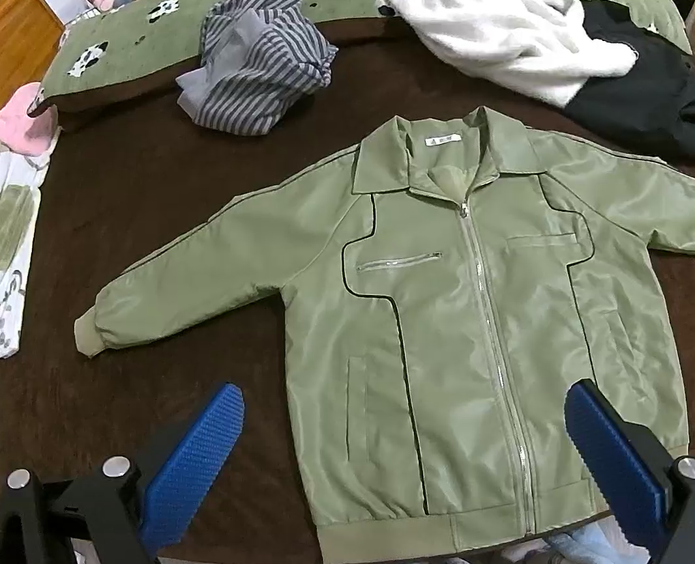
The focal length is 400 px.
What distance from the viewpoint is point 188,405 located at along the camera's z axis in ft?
1.679

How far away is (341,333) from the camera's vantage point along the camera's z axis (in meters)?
0.521

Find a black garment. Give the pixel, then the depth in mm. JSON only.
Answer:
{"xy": [650, 100], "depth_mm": 557}

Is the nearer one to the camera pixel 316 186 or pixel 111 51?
pixel 316 186

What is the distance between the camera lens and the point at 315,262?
1.853 ft

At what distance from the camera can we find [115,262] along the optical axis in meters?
0.645

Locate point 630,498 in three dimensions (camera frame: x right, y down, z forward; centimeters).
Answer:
(6.1, 5.0, 6.3)

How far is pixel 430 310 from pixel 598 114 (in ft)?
1.663

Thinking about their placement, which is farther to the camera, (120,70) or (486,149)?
(120,70)

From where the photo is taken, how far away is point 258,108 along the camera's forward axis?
2.171 feet

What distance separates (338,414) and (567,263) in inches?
14.88

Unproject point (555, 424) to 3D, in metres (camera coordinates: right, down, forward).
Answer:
(0.241, 0.173, 0.407)

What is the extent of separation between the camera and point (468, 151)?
0.618 metres

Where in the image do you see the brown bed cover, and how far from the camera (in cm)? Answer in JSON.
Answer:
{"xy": [148, 204], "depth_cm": 68.7}

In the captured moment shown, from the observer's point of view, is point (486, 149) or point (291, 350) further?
point (486, 149)

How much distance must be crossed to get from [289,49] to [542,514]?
810 mm

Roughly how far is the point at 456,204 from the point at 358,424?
0.347m

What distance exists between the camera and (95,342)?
54.8cm

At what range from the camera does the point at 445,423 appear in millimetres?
438
